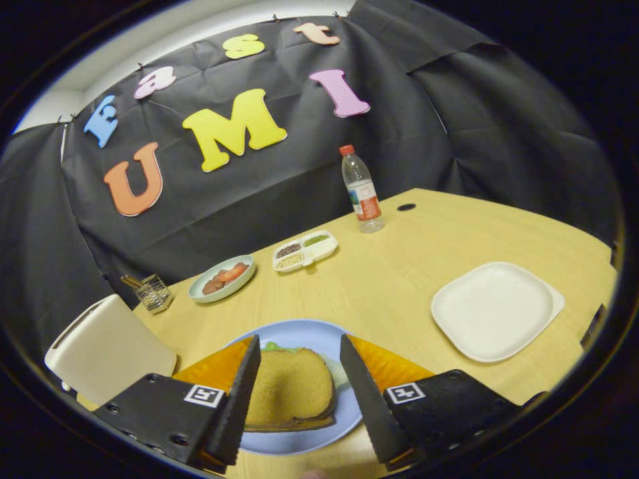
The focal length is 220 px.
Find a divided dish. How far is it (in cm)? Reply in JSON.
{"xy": [305, 251], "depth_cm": 50.5}
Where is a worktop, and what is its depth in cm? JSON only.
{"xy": [379, 279], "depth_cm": 32.0}
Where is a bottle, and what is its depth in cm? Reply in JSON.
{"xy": [361, 189], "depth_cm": 44.8}
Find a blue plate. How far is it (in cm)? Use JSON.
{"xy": [305, 332], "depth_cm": 23.5}
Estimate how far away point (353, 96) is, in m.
0.66
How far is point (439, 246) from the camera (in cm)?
32.4
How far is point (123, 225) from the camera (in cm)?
68.9
